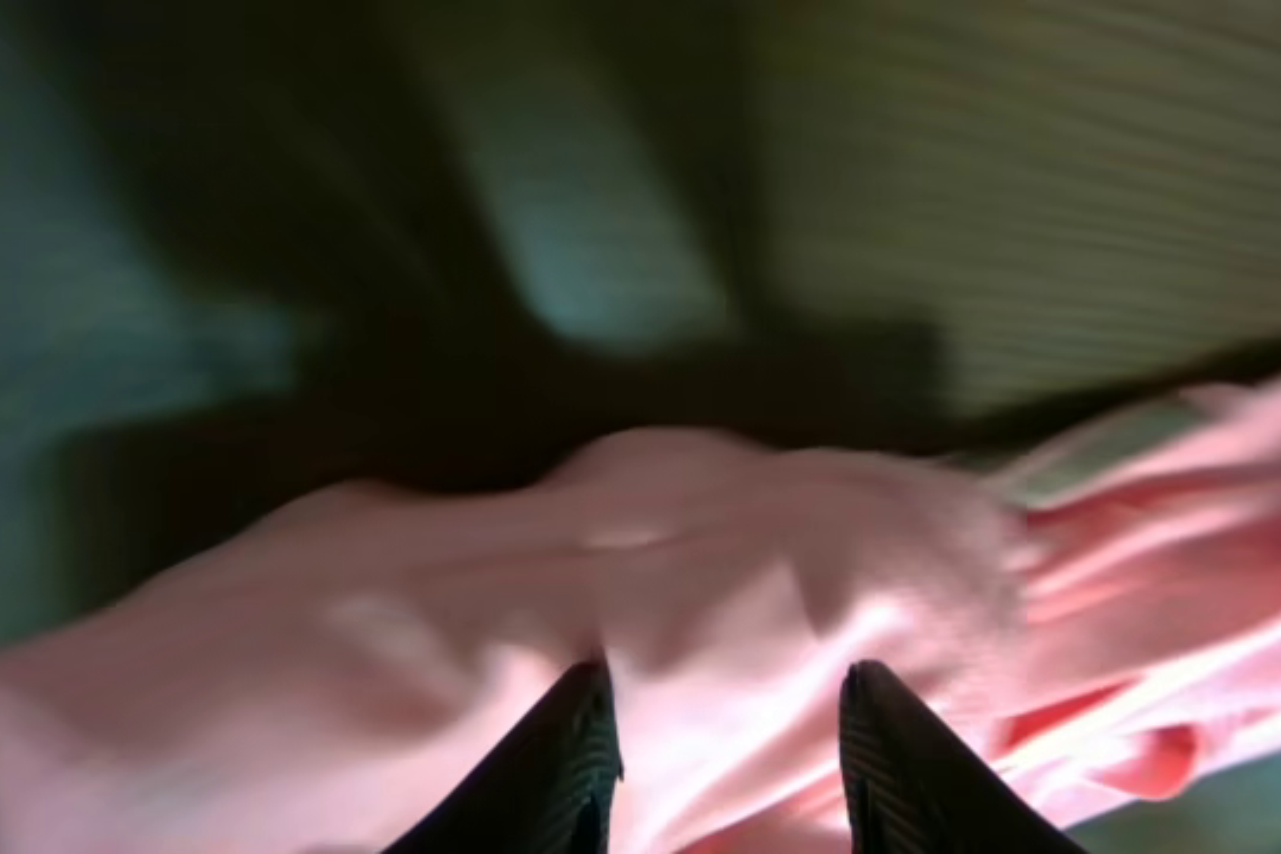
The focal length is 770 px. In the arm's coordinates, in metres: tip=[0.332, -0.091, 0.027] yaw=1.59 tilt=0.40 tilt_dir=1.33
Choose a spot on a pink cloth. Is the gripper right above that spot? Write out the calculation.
Pink cloth: pixel (1158, 627)
Going straight down, the gripper lands at: (674, 602)
Gap right in the picture ≈ 0.108 m
Gap up in the picture ≈ -0.044 m
Picture right, in the arm's axes = (cos(yaw), sin(yaw)) = (cos(1.59), sin(1.59)) = (-0.019, 1.000)
Picture up, in the arm's axes = (-sin(yaw), cos(yaw)) = (-1.000, -0.019)
Move = gap right * picture right + gap up * picture up = 0.108 * (-0.019, 1.000) + (-0.044) * (-1.000, -0.019) = (0.042, 0.109) m
Target = tip + move = (0.332, -0.091) + (0.042, 0.109) = (0.374, 0.018) m
Distance to move = sqrt(0.042^2 + 0.109^2) = 0.117 m
Lined up (within 0.02 m)? 0.117 >= 0.02, so no
